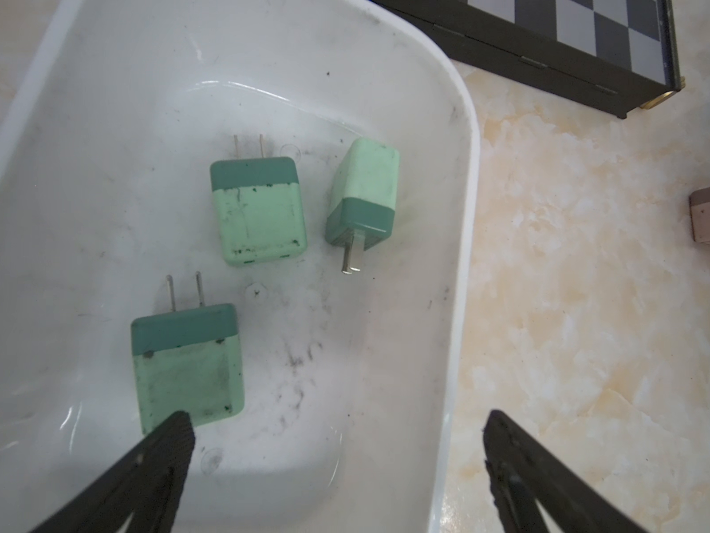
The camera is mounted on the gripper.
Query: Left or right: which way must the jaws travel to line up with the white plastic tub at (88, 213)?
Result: Hmm, left.
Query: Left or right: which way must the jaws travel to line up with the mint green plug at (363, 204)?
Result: Hmm, right.
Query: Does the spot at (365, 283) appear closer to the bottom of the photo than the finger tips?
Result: No.
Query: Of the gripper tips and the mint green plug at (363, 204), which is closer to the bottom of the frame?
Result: The gripper tips are nearer the bottom of the frame than the mint green plug at (363, 204).
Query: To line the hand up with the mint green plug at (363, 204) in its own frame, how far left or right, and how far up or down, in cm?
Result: The sideways and vertical offset from the gripper's axis to the mint green plug at (363, 204) is 1.0 cm right and 4.7 cm up.
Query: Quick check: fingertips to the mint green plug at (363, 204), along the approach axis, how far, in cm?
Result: The mint green plug at (363, 204) is 7.4 cm ahead.
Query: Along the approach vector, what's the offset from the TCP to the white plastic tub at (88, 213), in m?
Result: Still 0.058 m.
